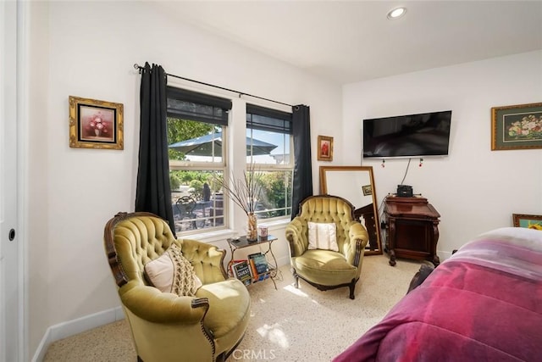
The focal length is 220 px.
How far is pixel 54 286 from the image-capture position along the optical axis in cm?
166

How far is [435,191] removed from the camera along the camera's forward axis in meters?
3.31

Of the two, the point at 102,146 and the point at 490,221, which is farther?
the point at 490,221

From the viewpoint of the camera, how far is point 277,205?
3.22 metres

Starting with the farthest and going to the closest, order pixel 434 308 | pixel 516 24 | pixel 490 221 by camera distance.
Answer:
pixel 490 221, pixel 516 24, pixel 434 308

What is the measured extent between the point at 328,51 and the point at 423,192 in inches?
99.0

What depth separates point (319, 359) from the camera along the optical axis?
151 centimetres

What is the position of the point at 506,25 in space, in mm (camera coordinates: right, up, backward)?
(2418, 1589, -2260)

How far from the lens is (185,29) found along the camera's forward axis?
223 cm

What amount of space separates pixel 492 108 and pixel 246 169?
337 cm

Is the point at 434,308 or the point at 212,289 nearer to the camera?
the point at 434,308

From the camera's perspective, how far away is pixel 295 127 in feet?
10.3

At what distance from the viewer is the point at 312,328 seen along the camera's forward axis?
1.81 metres

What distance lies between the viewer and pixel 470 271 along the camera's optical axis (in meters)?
1.07

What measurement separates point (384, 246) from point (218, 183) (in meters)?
2.90

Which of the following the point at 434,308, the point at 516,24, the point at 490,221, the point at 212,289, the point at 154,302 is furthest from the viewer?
the point at 490,221

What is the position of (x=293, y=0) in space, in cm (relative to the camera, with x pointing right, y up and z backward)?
(19, 157, -191)

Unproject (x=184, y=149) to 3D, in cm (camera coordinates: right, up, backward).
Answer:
(-93, 34, -236)

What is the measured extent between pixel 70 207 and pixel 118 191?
0.33 metres

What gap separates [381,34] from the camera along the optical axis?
242 cm

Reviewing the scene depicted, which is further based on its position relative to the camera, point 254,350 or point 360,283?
point 360,283

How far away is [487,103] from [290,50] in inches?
108

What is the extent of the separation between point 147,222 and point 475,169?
4049mm
